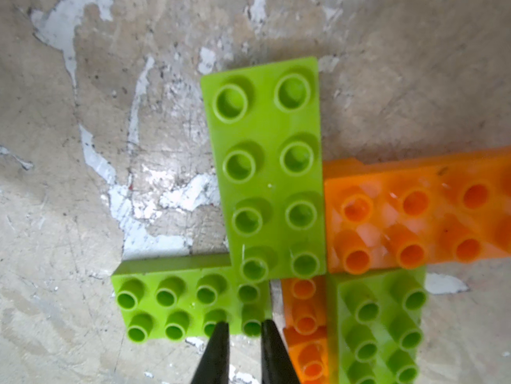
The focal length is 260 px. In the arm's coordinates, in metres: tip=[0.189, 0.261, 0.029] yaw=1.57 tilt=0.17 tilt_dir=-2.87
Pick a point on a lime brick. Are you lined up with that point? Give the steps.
Lime brick: pixel (177, 297)
Where the gripper would land: (245, 319)
Error right in the image ~ -0.026 m
Error up in the image ~ 0.008 m
Image right, in the arm's axes = (cos(yaw), sin(yaw)) = (cos(1.57), sin(1.57)) = (0.001, 1.000)
Image up, in the arm's axes = (-sin(yaw), cos(yaw)) = (-1.000, 0.001)
Move = error right * image right + error up * image up = -0.026 * (0.001, 1.000) + 0.008 * (-1.000, 0.001) = (-0.008, -0.026) m
Target = tip + move = (0.189, 0.261) + (-0.008, -0.026) = (0.181, 0.235) m
Distance to move = sqrt((-0.008)**2 + (-0.026)**2) = 0.027 m
Lined up (within 0.02 m)? 0.027 >= 0.02, so no
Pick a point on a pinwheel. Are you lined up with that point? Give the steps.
Pinwheel: pixel (275, 164)
Where the gripper would land: (245, 319)
Error right in the image ~ 0.009 m
Error up in the image ~ 0.059 m
Image right, in the arm's axes = (cos(yaw), sin(yaw)) = (cos(1.57), sin(1.57)) = (0.001, 1.000)
Image up, in the arm's axes = (-sin(yaw), cos(yaw)) = (-1.000, 0.001)
Move = error right * image right + error up * image up = 0.009 * (0.001, 1.000) + 0.059 * (-1.000, 0.001) = (-0.059, 0.009) m
Target = tip + move = (0.189, 0.261) + (-0.059, 0.009) = (0.130, 0.270) m
Distance to move = sqrt((-0.059)**2 + 0.009**2) = 0.060 m
Lined up (within 0.02 m)? 0.060 >= 0.02, so no
